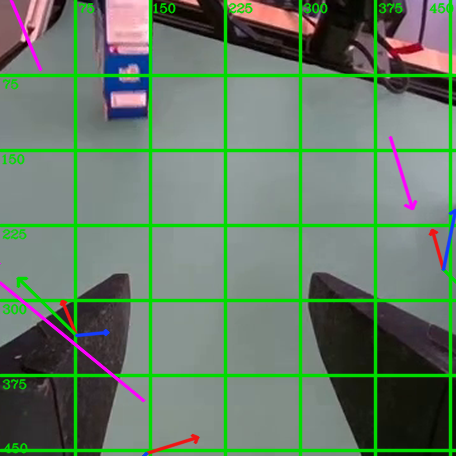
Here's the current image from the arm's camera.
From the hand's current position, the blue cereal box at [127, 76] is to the left.
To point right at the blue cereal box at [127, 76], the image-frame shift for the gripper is up.
